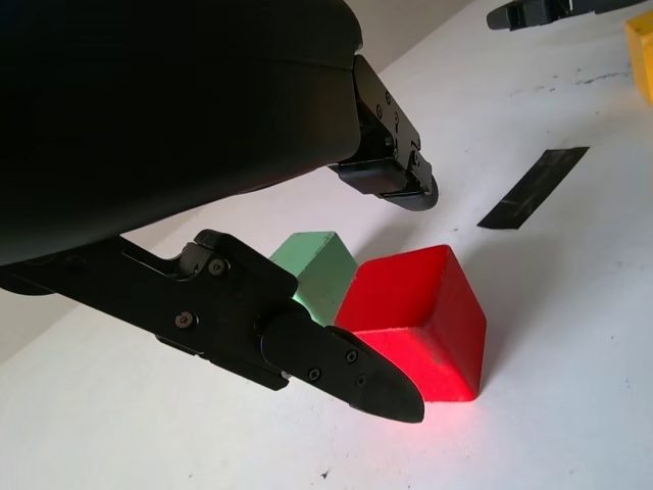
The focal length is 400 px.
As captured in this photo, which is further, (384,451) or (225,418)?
(225,418)

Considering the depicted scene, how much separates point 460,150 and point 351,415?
8.76 inches

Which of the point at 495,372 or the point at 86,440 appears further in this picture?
the point at 86,440

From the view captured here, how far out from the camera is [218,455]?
22.4 cm

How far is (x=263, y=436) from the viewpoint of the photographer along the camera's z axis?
0.712ft

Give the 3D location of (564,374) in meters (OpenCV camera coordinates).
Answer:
(0.094, 0.052, 0.156)

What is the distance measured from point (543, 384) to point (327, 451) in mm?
100

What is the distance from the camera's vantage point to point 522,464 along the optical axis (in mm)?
140

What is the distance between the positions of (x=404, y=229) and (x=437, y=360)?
0.464ft

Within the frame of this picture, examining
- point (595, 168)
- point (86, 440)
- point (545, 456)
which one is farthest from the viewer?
point (86, 440)

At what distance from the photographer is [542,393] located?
6.11 inches

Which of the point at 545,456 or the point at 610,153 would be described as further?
the point at 610,153

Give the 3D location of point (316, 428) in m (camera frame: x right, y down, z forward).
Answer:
(-0.004, 0.094, 0.201)

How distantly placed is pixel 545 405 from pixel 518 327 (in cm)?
3.9

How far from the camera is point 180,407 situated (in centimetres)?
27.2

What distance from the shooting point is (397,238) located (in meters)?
0.278

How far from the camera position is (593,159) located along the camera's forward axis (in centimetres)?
23.7

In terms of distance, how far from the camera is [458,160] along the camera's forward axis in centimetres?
31.0

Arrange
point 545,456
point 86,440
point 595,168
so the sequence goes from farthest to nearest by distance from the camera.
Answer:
point 86,440, point 595,168, point 545,456

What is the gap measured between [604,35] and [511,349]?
1.048 feet

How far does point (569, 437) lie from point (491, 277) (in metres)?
0.089

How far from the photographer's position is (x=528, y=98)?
1.071 ft

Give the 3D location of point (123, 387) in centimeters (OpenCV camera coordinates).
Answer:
(-16.7, 12.1, 33.0)
